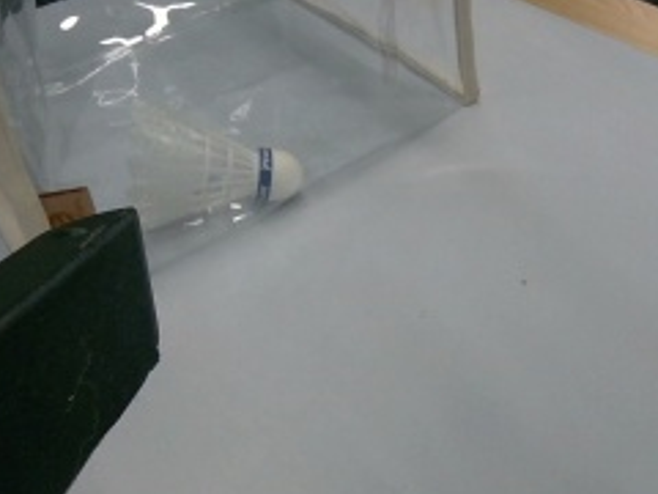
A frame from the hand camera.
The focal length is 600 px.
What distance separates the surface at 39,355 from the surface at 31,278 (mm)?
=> 9 mm
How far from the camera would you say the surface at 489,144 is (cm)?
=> 31.9 cm
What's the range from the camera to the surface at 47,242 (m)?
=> 0.080 m
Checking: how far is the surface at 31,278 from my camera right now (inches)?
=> 2.8 in
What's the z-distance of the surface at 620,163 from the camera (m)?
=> 0.296 m
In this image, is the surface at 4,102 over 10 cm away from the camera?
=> yes
